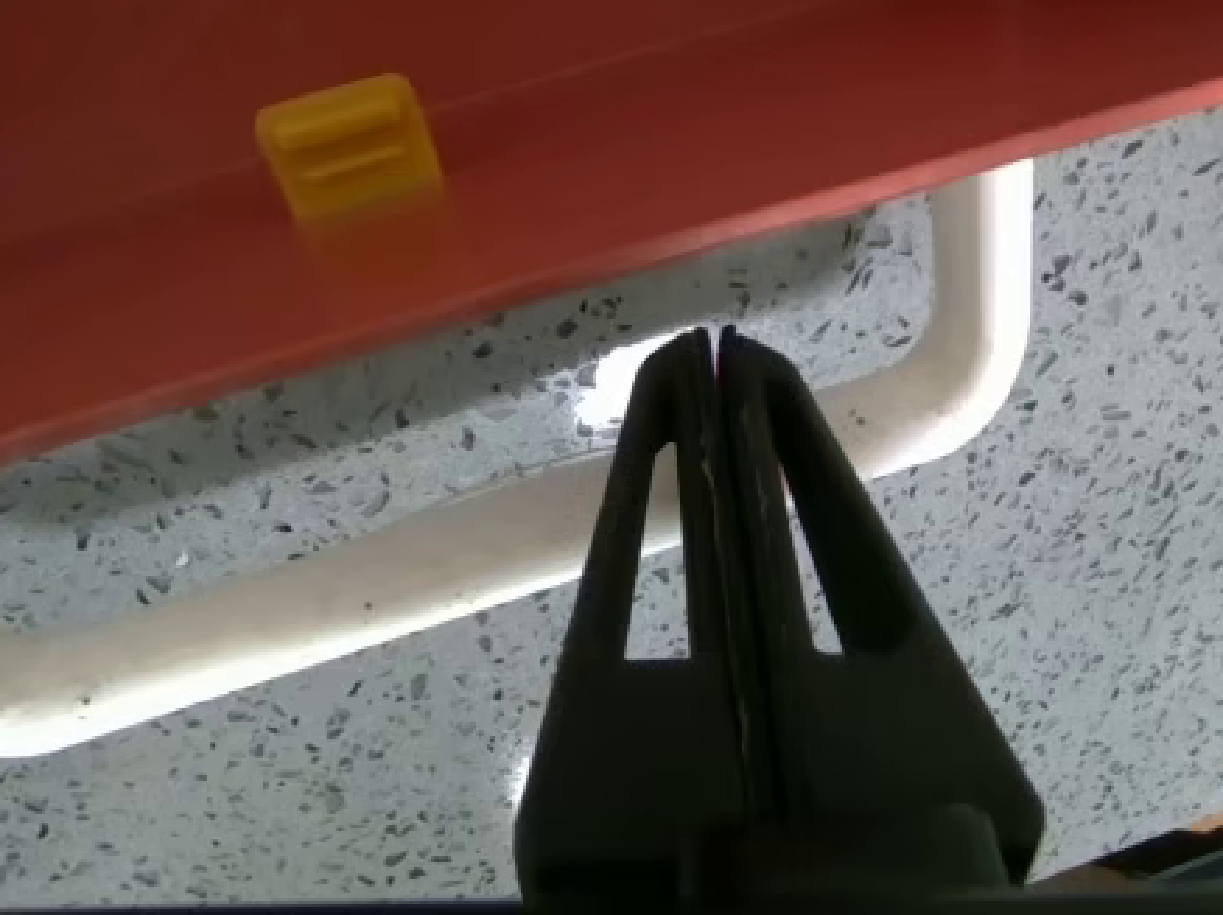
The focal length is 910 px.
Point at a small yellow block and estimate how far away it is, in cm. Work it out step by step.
Pixel: (340, 135)
Edge pixels: (271, 167), (425, 126)
Size in the image = sqrt((425 - 271)**2 + (167 - 126)**2) = 159 px
Physical size ~ 1.7 cm
Distance from the camera = focal length * physical size / size in the image = 910 * 1.7 / 159 = 9.7 cm
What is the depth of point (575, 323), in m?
0.143
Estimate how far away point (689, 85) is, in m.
0.112
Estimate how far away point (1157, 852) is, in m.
0.331
